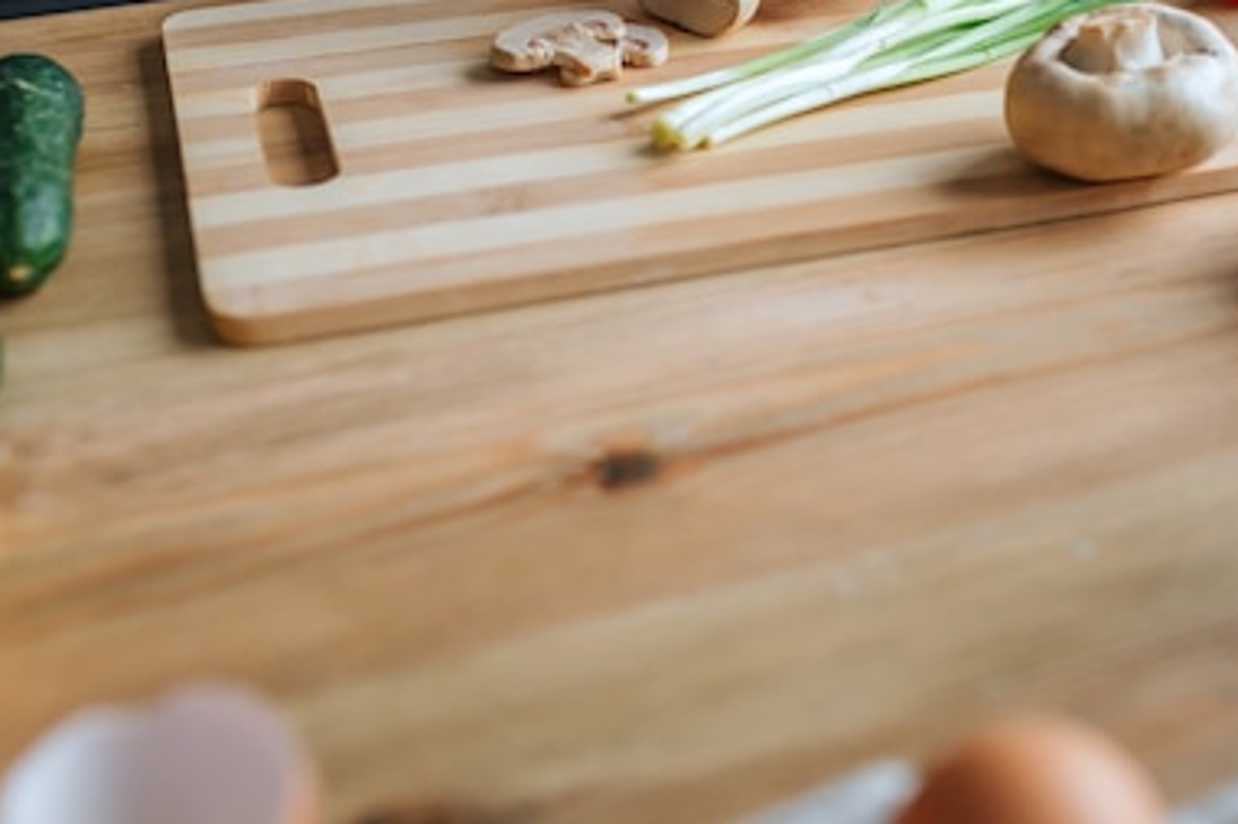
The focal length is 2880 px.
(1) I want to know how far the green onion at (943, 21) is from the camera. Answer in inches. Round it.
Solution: about 39 inches
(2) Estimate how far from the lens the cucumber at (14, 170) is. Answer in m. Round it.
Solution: about 0.87 meters
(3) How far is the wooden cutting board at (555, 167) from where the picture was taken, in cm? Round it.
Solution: about 93 centimeters
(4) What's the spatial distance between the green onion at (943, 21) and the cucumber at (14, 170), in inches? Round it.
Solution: about 13 inches
